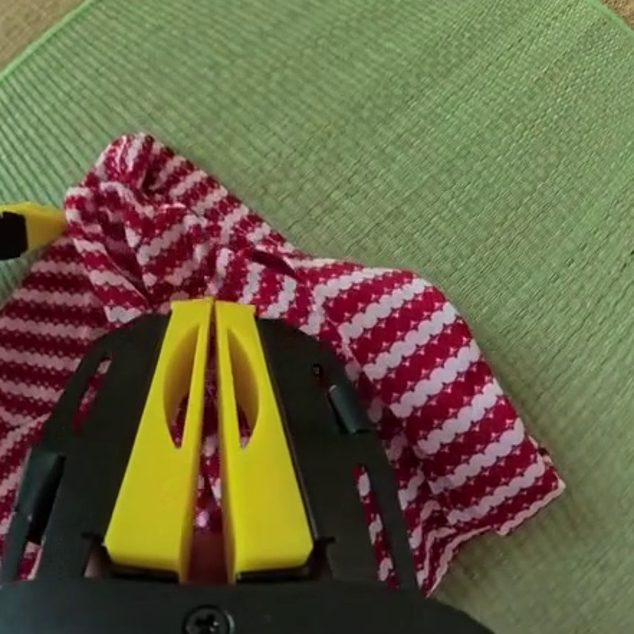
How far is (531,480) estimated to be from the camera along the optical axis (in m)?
0.185

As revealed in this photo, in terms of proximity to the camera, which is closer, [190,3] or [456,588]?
[456,588]

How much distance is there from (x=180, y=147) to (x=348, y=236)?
13.9 cm

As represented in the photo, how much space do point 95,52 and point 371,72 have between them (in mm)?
254

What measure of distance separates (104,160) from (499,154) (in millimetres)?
278

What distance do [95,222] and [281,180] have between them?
126mm

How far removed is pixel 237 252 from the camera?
0.227 metres

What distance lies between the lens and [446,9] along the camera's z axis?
29.5cm

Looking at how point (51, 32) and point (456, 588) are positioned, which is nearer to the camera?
point (456, 588)

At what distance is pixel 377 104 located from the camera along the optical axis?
0.897ft

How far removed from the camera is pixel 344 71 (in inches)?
11.02

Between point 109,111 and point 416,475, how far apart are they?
0.342 m

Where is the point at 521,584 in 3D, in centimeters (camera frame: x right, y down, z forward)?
(13.9, 16.2, 21.3)

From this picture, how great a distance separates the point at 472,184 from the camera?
260mm

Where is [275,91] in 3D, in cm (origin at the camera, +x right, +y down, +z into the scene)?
(-2.4, -16.8, 27.7)

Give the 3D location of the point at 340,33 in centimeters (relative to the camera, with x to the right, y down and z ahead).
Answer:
(3.1, -22.8, 28.9)

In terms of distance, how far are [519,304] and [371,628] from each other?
236 mm

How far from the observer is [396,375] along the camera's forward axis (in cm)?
19.8

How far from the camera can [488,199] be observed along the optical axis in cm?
25.8

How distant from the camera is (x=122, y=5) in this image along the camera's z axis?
0.308m
